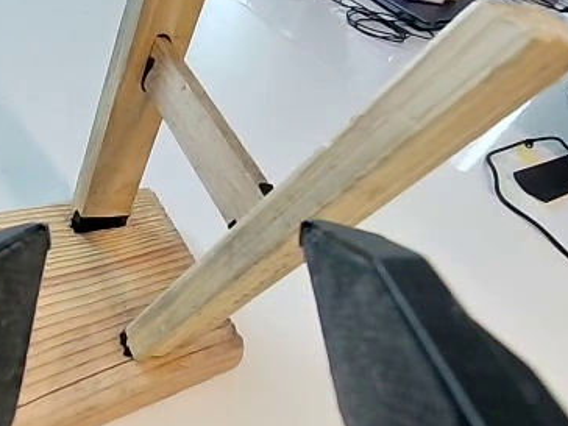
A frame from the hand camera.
Which is at less depth: point x=99, y=267 or point x=336, y=211?
Answer: point x=336, y=211
the camera and point x=381, y=255 less than 3 cm apart? Write 1 for yes and 0 for no.
Answer: 0
Camera distance of point x=379, y=173 (centimeters)?
Answer: 13.1 cm
